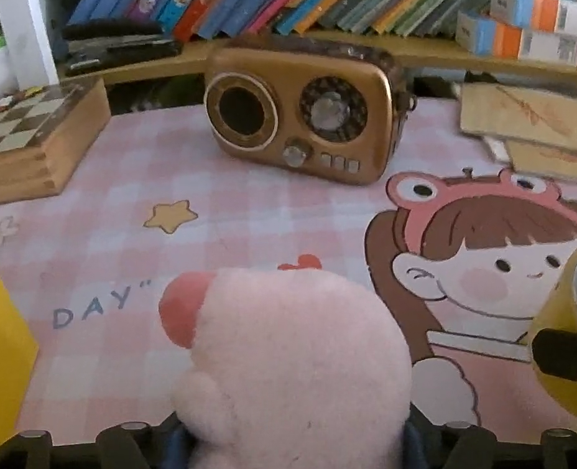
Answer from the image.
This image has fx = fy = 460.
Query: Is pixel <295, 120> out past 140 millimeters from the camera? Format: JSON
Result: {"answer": true}
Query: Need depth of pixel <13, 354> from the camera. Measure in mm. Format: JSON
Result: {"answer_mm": 188}
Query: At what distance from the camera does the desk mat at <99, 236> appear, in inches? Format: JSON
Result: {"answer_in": 11.2}
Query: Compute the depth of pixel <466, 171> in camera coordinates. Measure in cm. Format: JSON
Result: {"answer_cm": 32.5}
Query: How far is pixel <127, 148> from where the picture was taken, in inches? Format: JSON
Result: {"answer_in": 14.8}
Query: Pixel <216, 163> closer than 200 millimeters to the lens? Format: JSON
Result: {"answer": false}
